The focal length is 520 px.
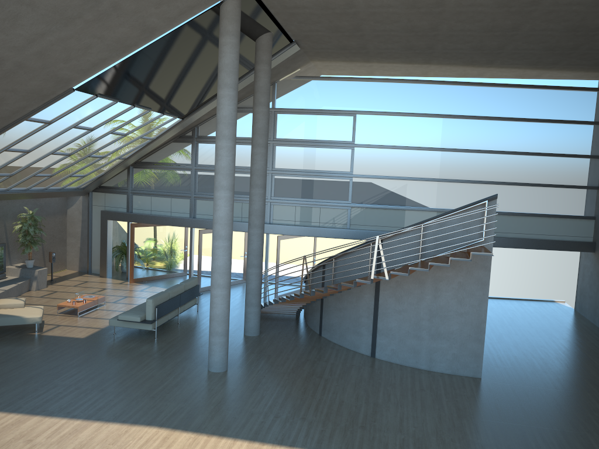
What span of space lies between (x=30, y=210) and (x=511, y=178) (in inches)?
587

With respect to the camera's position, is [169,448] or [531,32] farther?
[531,32]

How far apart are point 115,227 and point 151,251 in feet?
10.4

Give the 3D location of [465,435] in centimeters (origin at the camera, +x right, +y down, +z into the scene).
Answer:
(253, 321, 790)

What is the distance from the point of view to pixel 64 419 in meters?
7.77

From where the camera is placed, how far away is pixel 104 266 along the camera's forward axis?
1757 cm

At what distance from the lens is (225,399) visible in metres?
8.74

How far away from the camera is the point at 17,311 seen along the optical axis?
11682 mm

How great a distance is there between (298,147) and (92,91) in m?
6.66

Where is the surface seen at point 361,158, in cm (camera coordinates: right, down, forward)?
(185, -197, 1538)

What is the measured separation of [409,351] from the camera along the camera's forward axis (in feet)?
34.9

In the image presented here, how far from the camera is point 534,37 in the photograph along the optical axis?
11.5 m

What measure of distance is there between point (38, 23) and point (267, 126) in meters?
5.32

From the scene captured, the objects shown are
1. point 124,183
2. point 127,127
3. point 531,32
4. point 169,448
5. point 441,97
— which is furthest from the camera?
point 124,183

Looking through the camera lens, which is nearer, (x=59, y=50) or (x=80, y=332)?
(x=59, y=50)

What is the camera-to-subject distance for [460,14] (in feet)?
33.5

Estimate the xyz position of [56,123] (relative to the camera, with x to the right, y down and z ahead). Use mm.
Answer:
(-5207, -2162, 11113)

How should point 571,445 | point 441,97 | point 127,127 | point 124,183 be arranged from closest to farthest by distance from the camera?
point 571,445
point 127,127
point 441,97
point 124,183

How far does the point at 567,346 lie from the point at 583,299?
3.92 meters

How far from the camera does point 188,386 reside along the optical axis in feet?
30.1

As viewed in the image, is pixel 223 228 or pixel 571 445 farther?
pixel 223 228

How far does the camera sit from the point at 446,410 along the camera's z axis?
8.72 meters

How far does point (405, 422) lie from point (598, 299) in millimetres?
9350
